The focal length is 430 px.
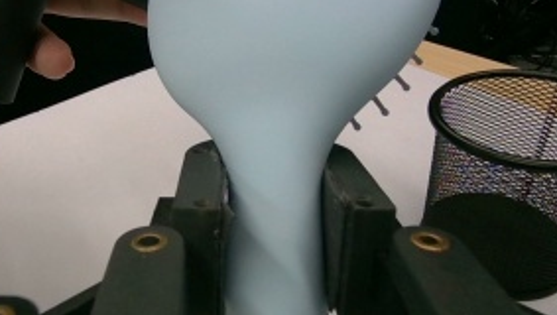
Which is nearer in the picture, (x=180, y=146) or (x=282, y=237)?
(x=282, y=237)

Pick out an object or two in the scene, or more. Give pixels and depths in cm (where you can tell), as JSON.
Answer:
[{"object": "handle", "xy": [276, 288], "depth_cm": 8.6}, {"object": "black mesh cup", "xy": [532, 180]}]

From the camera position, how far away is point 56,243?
30.8 cm

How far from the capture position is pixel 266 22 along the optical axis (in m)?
0.08

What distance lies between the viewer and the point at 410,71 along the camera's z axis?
47.1 centimetres

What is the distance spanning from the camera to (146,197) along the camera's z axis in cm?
34.3

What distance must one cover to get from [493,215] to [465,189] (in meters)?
0.02

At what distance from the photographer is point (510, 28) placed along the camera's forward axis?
1638mm

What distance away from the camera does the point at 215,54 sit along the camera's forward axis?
80mm

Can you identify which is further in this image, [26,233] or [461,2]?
[461,2]

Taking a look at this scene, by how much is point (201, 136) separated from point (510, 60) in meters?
1.57

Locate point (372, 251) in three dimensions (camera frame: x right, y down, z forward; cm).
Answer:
(1.6, 1.6, 7.6)

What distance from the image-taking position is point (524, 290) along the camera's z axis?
249 mm

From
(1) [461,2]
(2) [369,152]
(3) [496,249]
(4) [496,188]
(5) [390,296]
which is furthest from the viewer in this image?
(1) [461,2]

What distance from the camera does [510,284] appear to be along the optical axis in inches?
9.74

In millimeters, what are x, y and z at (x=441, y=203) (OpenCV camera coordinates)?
(88, 25, 246)

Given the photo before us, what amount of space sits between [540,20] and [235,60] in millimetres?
1915

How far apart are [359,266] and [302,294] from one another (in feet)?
0.05
